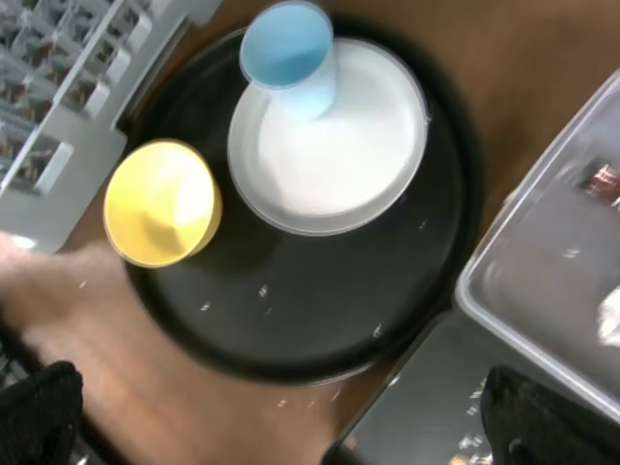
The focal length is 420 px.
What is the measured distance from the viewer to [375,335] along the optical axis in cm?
37.9

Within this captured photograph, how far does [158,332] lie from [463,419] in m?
0.301

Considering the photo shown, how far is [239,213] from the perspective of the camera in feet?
1.396

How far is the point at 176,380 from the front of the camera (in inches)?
16.56

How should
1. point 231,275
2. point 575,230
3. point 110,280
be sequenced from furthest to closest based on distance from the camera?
point 110,280, point 231,275, point 575,230

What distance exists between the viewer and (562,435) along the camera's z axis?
72 mm

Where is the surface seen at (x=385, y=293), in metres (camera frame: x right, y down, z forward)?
(0.067, 0.055, 0.383)

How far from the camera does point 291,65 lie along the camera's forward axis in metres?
0.378

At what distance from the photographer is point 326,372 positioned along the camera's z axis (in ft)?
1.224

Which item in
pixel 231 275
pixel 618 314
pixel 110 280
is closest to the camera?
pixel 618 314

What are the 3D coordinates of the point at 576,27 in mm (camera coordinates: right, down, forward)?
(233, -180, 382)

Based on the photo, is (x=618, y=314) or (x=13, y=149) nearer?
(x=618, y=314)

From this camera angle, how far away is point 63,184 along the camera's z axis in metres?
0.426

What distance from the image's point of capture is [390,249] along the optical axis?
1.269 feet

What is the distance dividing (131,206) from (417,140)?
0.958ft

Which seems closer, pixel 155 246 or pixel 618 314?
pixel 618 314

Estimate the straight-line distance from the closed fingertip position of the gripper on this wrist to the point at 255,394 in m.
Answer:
0.333

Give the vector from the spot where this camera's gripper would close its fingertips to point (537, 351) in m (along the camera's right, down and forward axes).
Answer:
(0.146, 0.039, 0.171)

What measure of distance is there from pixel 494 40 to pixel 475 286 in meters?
0.227

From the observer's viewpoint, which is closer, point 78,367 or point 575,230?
point 575,230

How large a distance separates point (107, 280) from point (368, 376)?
29.8cm

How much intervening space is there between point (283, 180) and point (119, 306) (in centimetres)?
22.8

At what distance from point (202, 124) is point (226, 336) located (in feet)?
0.744

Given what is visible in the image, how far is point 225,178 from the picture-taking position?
17.09 inches

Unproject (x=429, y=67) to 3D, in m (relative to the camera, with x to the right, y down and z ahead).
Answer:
(0.106, -0.147, 0.381)

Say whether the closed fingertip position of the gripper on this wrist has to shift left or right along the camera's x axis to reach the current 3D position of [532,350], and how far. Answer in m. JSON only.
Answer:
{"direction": "right", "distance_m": 0.143}

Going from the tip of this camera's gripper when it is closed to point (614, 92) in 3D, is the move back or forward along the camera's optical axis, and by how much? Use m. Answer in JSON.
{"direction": "forward", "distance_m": 0.177}
